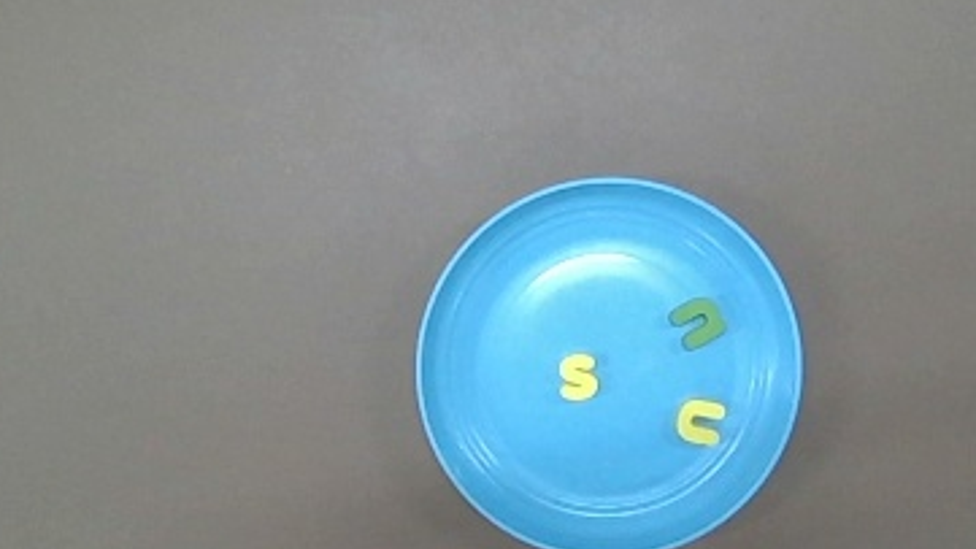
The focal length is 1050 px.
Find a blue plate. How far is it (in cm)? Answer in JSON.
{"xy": [609, 374], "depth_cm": 55.3}
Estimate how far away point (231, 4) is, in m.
0.542
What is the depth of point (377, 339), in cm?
56.0
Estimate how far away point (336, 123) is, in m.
0.548
